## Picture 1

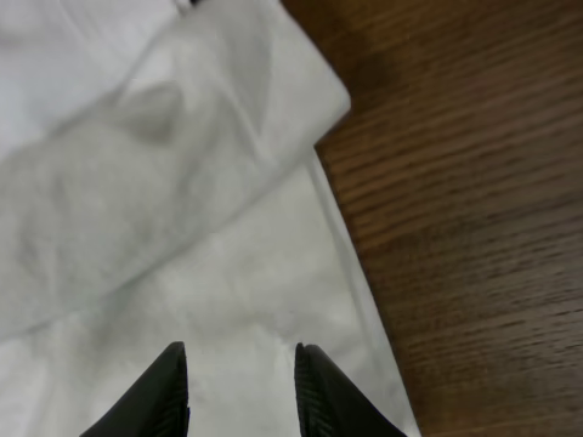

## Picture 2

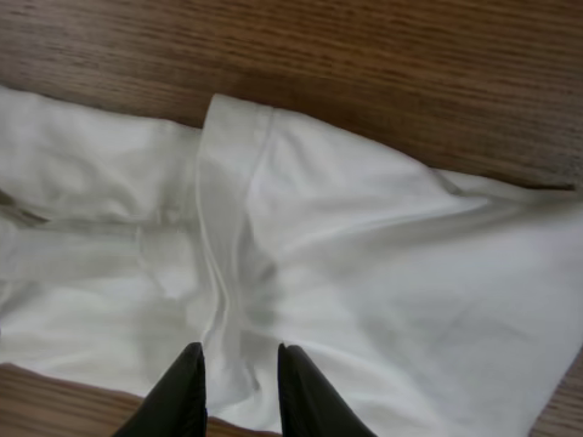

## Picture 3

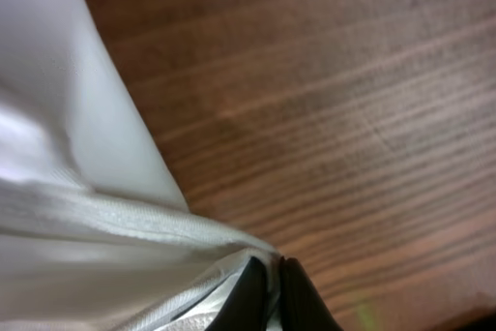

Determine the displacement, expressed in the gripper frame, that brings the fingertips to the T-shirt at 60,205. left by 76 millimeters, up by 10 millimeters and forward by 19 millimeters
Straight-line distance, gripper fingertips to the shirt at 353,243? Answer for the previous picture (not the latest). about 96 millimeters
